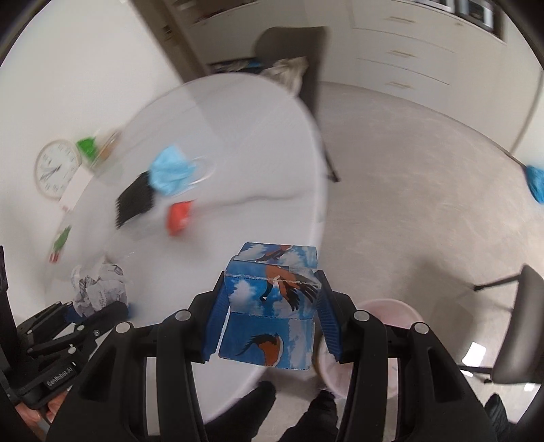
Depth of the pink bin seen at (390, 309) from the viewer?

16.6 in

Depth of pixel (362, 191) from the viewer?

42.7 in

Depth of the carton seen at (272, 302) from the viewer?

3.9 in

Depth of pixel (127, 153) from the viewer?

22.8 in

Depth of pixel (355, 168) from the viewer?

45.7 in

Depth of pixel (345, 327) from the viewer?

2.7 in

